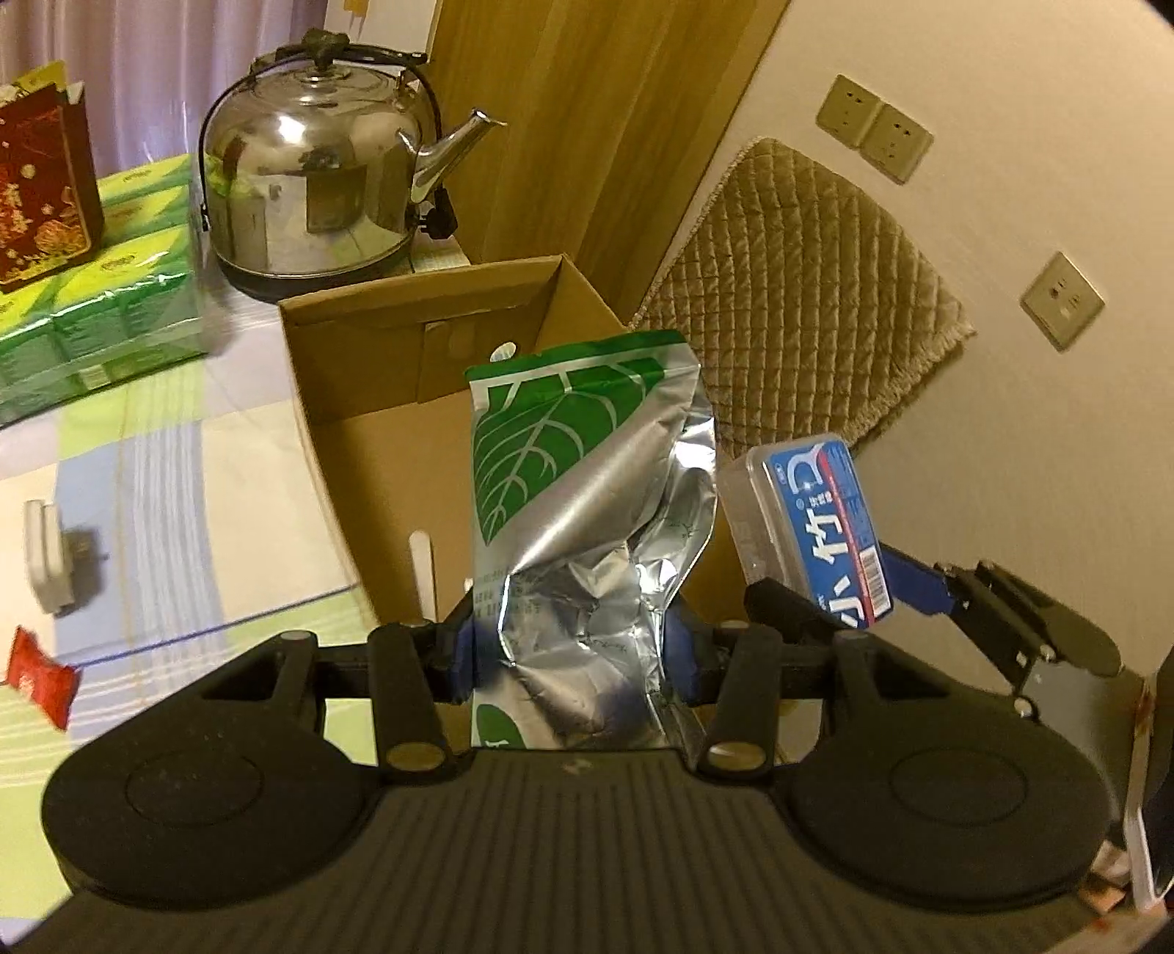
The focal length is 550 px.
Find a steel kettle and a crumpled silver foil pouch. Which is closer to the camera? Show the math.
Steel kettle: at (323, 169), depth ≈ 38.6 cm
Crumpled silver foil pouch: at (588, 500), depth ≈ 12.5 cm
Compare the depths: 12.5 < 38.6
Closer: crumpled silver foil pouch
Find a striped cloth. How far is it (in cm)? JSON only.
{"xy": [184, 478], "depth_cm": 33.4}
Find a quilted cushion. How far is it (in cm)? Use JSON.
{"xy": [800, 294], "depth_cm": 67.9}
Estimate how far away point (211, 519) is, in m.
0.33
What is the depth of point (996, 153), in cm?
42.7
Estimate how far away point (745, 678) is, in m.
0.08
